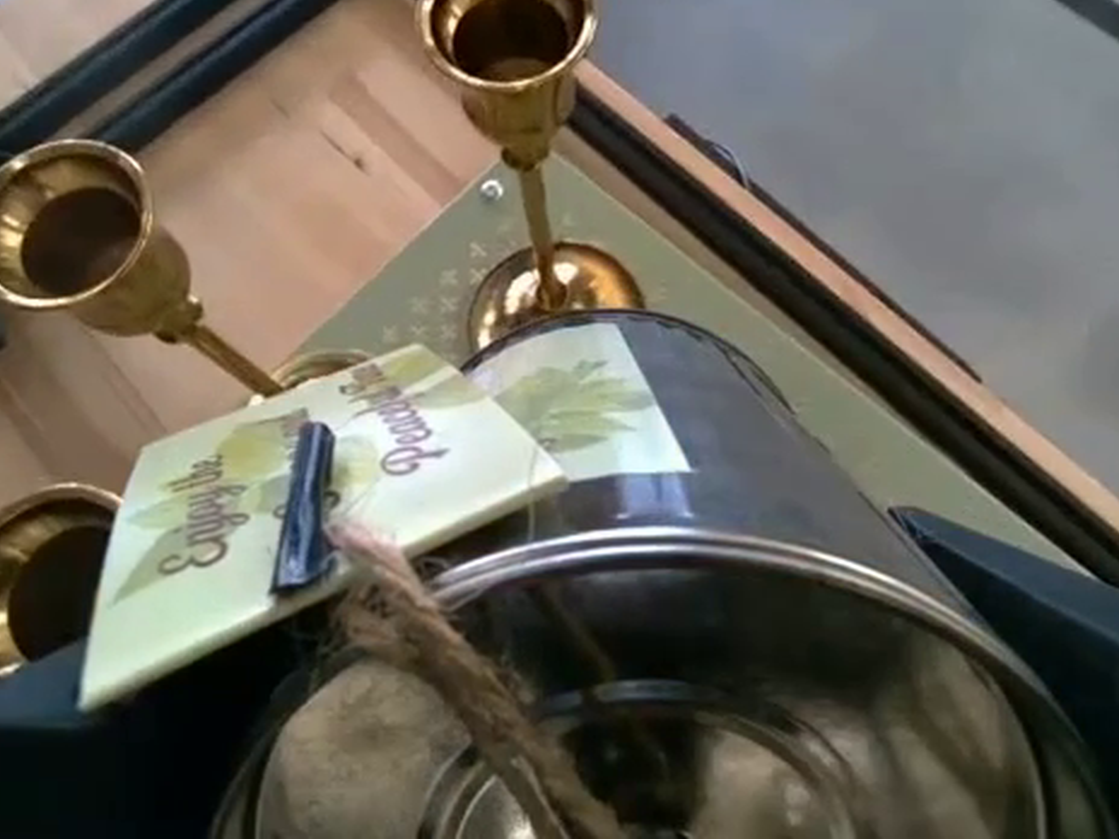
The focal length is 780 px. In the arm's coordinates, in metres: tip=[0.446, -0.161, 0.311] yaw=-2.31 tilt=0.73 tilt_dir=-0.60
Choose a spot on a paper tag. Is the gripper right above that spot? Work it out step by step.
Paper tag: at (336, 502)
Spot straight below the gripper: (654, 656)
Error right in the picture: about -0.026 m
Error up in the picture: about -0.004 m
Picture right, in the arm's axes = (cos(yaw), sin(yaw)) = (cos(-2.31), sin(-2.31)) = (-0.674, -0.739)
Picture up, in the arm's axes = (-sin(yaw), cos(yaw)) = (0.739, -0.674)
Move = error right * picture right + error up * picture up = -0.026 * (-0.674, -0.739) + (-0.004) * (0.739, -0.674) = (0.015, 0.022) m
New position = tip + move = (0.446, -0.161) + (0.015, 0.022) = (0.461, -0.139) m
Distance to move = sqrt(0.015^2 + 0.022^2) = 0.027 m
Lined up (within 0.02 m)? 0.027 >= 0.02, so no
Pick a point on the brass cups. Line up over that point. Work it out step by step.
Brass cups: at (56, 225)
Spot straight below the gripper: (654, 656)
Error right in the picture: about -0.104 m
Error up in the picture: about 0.061 m
Picture right, in the arm's axes = (cos(yaw), sin(yaw)) = (cos(-2.31), sin(-2.31)) = (-0.674, -0.739)
Picture up, in the arm's axes = (-sin(yaw), cos(yaw)) = (0.739, -0.674)
Move = error right * picture right + error up * picture up = -0.104 * (-0.674, -0.739) + 0.061 * (0.739, -0.674) = (0.115, 0.036) m
New position = tip + move = (0.446, -0.161) + (0.115, 0.036) = (0.561, -0.125) m
Distance to move = sqrt(0.115^2 + 0.036^2) = 0.121 m
Lined up already (within 0.02 m)? 0.121 >= 0.02, so no
